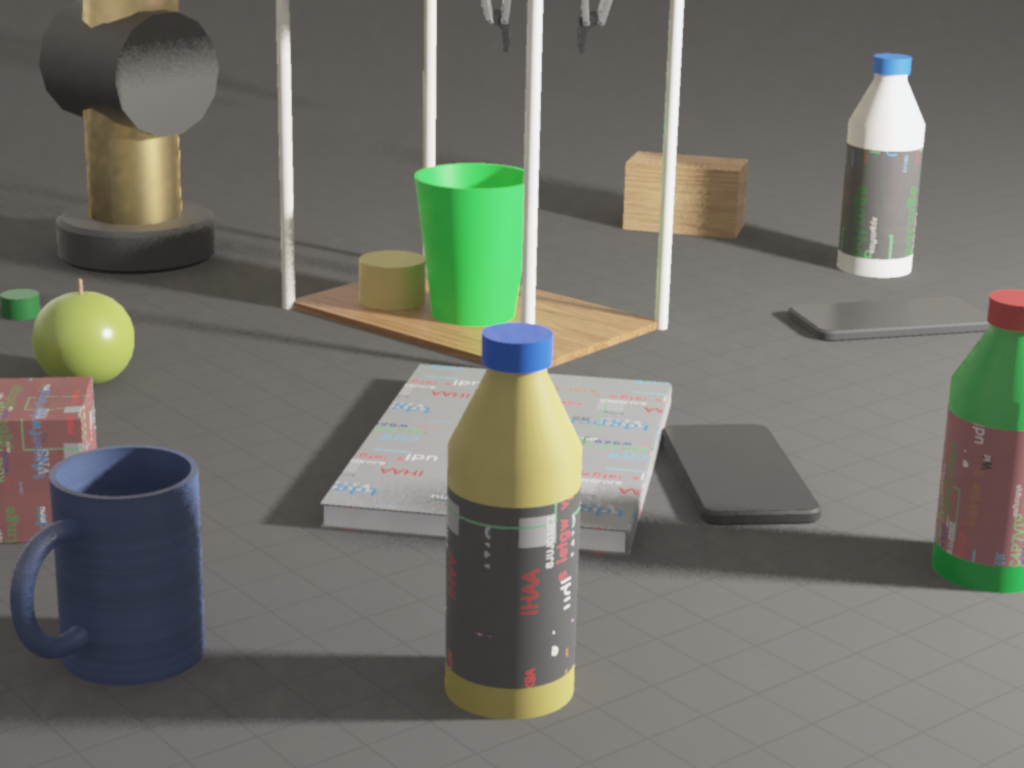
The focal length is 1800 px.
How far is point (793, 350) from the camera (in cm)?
129.6
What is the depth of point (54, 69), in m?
1.44
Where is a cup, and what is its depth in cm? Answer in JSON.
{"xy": [472, 240], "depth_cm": 128.6}
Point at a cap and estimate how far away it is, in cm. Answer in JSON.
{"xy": [20, 304], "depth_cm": 132.1}
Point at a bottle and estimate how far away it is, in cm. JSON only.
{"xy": [512, 535], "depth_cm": 75.8}
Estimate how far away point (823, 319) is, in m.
1.34
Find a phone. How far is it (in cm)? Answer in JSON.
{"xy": [739, 475], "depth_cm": 104.2}
